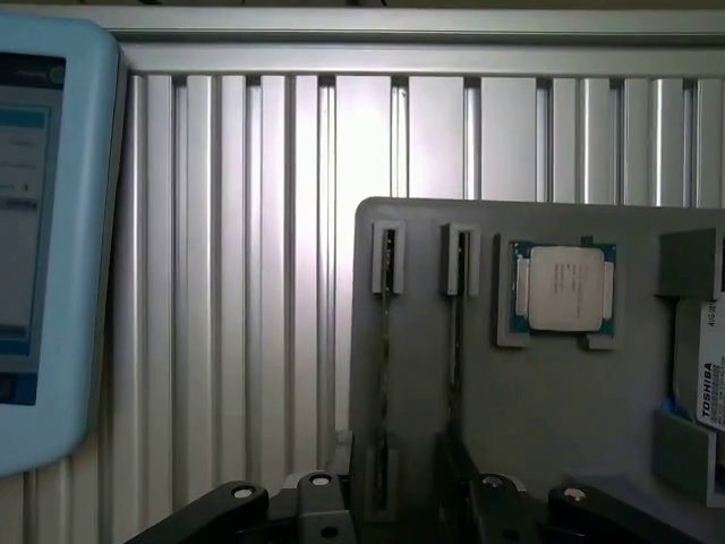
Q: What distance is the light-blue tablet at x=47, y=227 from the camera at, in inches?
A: About 8.2 inches.
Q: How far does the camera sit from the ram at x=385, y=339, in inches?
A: I'd estimate 8.9 inches.
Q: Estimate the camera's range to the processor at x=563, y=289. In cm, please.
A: Roughly 22.2 centimeters from the viewpoint.
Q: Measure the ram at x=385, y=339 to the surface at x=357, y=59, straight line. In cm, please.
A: approx 15.2 centimeters
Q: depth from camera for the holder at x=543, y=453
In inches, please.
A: Approximately 9.3 inches.
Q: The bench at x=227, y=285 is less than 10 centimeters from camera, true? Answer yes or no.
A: no
